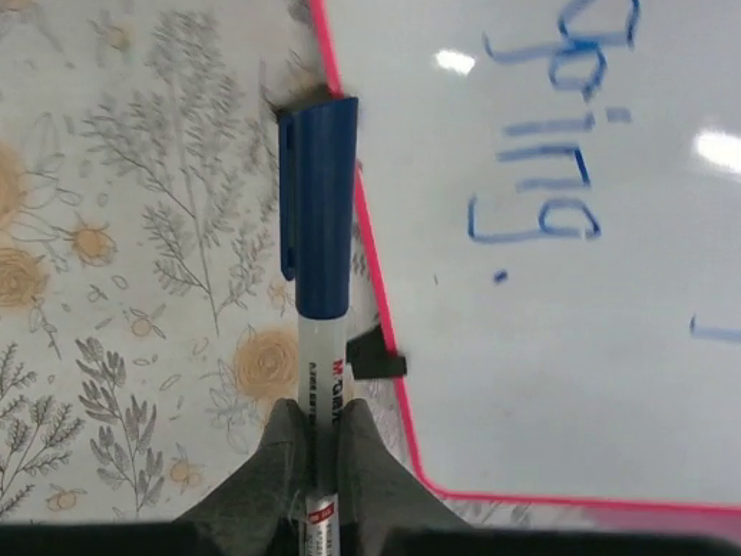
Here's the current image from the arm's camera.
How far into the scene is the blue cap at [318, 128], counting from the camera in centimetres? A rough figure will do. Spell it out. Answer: twelve centimetres
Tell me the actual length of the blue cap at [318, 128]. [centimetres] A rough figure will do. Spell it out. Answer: four centimetres
